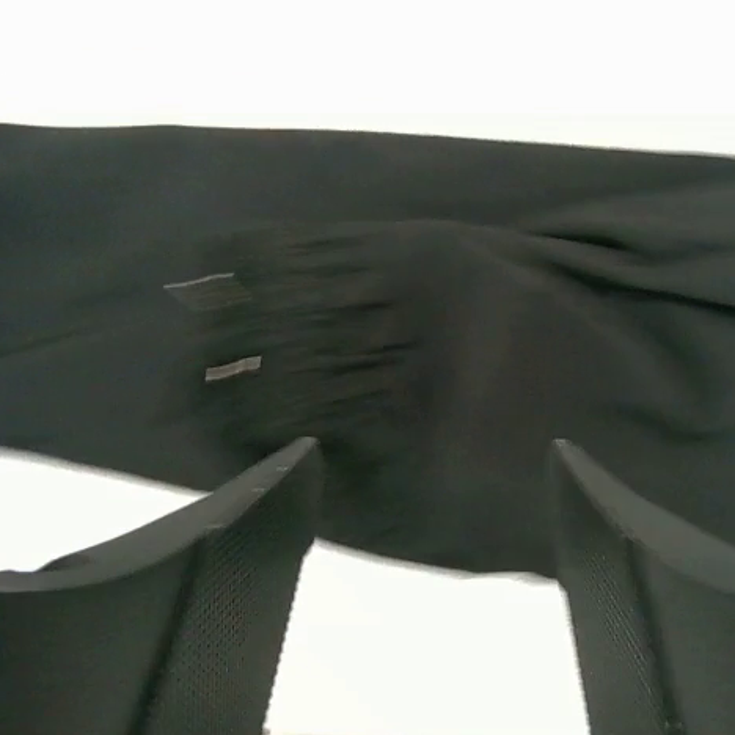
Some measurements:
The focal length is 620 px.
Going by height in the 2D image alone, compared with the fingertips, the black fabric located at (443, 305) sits higher.
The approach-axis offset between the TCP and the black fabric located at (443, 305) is 136 mm.
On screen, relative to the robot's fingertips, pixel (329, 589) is lower.
